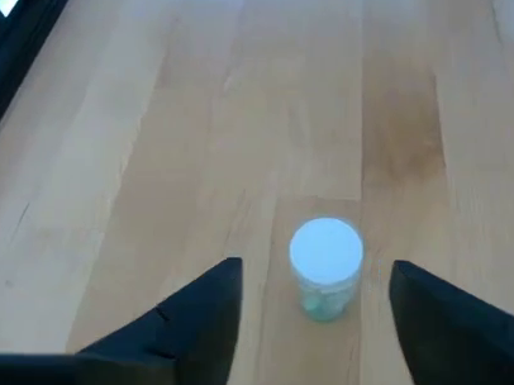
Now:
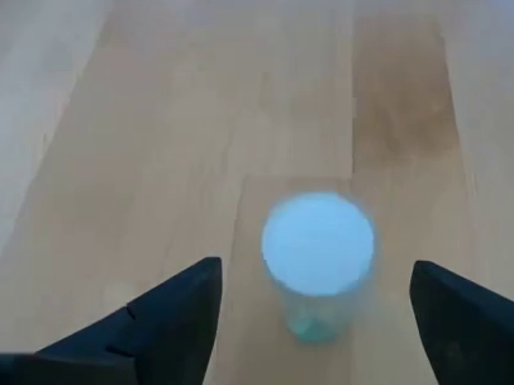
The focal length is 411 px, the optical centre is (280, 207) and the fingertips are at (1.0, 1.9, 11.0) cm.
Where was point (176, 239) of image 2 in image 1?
[227, 249]
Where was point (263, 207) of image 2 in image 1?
[292, 223]
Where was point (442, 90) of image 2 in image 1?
[433, 127]
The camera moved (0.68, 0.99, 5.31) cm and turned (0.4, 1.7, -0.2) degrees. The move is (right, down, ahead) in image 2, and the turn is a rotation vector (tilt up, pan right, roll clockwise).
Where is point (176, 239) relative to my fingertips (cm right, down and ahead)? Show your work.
Match in image 1: (227, 249)
Lens distortion: small
With the camera's turn undone = (227, 249) rotated by (-0.4, -1.7, 0.2) degrees = (214, 252)
Parallax in x = 214 - 176 = 38 px
Pixels from centre = 214 - 280 = -66 px
Depth = (focal length * move right - pixels from centre * move ahead) / parallax = (411 * 0.68 - (-66) * 5.31) / 38 = (279.48 - (-350.46)) / 38 = 629.94 / 38 = 16.6 cm
Right of the camera = (x - centre x) * depth / focal length = (176 - 280) * 16.6 / 411 = -4.2 cm
Down from the camera = (y - centre y) * depth / focal length = (239 - 207) * 16.6 / 411 = 1.3 cm
From the fingertips = (right, down, depth) - fingertips = (-4.2, 1.3, 16.6) - (1.0, 1.9, 11.0) = (-5.2, -0.6, 5.6) cm
Between the fingers? no
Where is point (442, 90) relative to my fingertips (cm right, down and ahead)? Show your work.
Match in image 1: (433, 127)
Lens distortion: small
With the camera's turn undone = (433, 127) rotated by (-0.4, -1.7, 0.2) degrees = (419, 131)
Parallax in y = 131 - 90 = 41 px
Pixels from centre = 131 - 207 = -76 px
Depth = (focal length * move down - pixels from centre * move ahead) / parallax = (411 * 0.99 - (-76) * 5.31) / 41 = (406.89 - (-403.56)) / 41 = 810.45 / 41 = 19.8 cm
Right of the camera = (x - centre x) * depth / focal length = (442 - 280) * 19.8 / 411 = 7.8 cm
Down from the camera = (y - centre y) * depth / focal length = (90 - 207) * 19.8 / 411 = -5.6 cm
From the fingertips = (right, down, depth) - fingertips = (7.8, -5.6, 19.8) - (1.0, 1.9, 11.0) = (6.8, -7.5, 8.8) cm
Between the fingers? no
